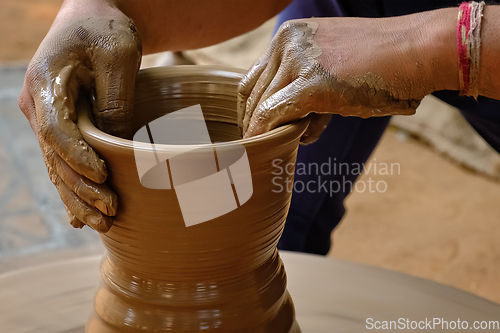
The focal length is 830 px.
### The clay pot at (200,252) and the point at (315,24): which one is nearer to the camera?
the clay pot at (200,252)

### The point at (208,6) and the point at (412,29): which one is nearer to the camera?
the point at (412,29)

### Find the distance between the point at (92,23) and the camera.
28.8 in

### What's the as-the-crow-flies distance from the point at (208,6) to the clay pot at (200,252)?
13.6 in

